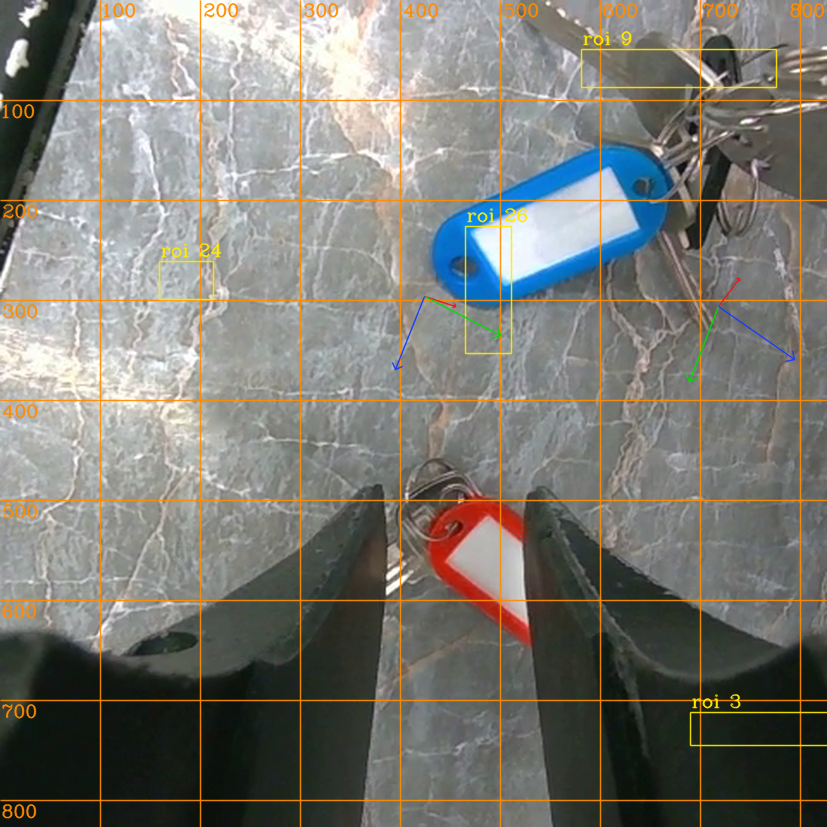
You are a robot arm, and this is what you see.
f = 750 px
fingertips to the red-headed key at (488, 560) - 28 millimeters
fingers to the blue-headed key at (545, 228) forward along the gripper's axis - 38 millimeters
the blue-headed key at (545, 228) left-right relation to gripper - right
